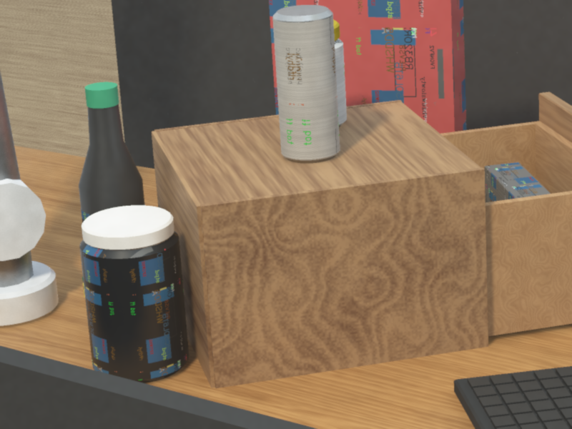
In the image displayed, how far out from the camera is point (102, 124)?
1.54 m

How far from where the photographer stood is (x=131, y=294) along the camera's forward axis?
1.44m

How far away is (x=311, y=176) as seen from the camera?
1.46 meters

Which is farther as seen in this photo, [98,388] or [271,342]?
[271,342]

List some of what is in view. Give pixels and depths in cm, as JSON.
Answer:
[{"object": "jar", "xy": [134, 293], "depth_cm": 143.9}]

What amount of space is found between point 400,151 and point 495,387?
0.809 feet

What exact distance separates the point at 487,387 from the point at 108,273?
335 millimetres

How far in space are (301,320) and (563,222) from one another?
0.826ft

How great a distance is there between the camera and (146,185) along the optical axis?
2.01 metres

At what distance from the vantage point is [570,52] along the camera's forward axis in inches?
77.59

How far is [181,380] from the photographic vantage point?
1.48 metres

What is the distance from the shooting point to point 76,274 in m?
1.74

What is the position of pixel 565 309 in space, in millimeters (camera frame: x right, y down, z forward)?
(253, 87, 1521)

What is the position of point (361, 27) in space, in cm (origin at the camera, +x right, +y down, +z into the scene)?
(7.7, -19.1, 171.3)

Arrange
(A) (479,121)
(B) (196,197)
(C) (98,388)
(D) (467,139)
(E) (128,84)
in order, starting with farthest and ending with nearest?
(E) (128,84) → (A) (479,121) → (D) (467,139) → (B) (196,197) → (C) (98,388)

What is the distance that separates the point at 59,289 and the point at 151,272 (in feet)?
0.94

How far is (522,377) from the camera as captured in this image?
139.7cm

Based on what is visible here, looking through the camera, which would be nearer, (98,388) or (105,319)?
(98,388)
